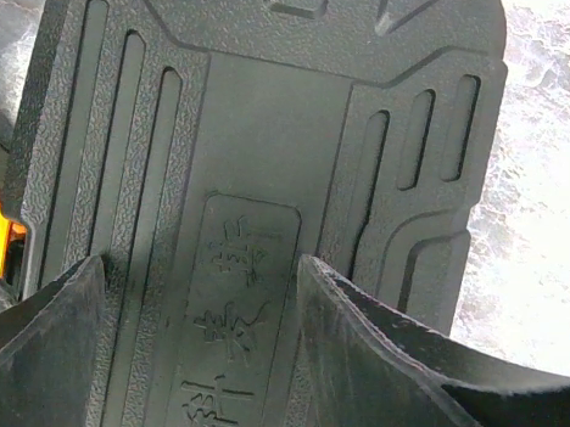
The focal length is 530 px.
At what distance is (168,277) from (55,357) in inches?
2.19

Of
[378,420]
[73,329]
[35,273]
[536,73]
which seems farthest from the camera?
[536,73]

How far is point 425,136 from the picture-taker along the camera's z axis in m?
0.153

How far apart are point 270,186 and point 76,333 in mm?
67

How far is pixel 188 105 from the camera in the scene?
0.473 feet

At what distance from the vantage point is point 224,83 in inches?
5.70

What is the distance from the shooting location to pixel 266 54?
0.476 feet

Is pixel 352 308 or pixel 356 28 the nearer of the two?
pixel 352 308

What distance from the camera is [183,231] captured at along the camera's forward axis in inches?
5.82

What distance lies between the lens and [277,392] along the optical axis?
0.156 m

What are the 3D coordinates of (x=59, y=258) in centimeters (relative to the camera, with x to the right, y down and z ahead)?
(-6.5, 1.3, 14.3)

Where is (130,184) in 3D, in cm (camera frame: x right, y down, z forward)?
(-4.4, -0.8, 14.4)

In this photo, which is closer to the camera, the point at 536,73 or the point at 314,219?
the point at 314,219

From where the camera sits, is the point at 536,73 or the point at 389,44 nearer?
the point at 389,44

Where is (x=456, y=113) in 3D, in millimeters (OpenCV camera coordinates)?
(47, -28, 154)

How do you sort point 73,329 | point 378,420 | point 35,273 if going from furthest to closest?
point 35,273 → point 73,329 → point 378,420

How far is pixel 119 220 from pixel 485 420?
113mm

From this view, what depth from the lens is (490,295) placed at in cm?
24.1

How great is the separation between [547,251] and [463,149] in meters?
0.114

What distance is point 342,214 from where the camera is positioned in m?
0.153

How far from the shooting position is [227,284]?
151mm

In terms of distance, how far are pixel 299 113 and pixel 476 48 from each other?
0.052 m

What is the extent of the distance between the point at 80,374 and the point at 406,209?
0.097 meters
